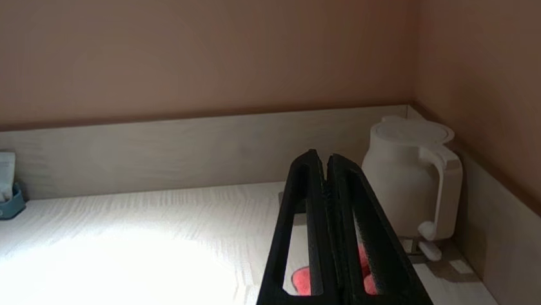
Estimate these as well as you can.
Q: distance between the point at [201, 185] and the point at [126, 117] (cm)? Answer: 20.5 centimetres
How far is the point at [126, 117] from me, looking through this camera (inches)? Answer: 34.1 inches
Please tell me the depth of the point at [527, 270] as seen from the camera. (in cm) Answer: 45.5 centimetres
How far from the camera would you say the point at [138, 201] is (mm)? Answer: 869 millimetres
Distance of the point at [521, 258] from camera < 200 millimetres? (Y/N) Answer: N
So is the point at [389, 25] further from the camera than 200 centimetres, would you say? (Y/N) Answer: N
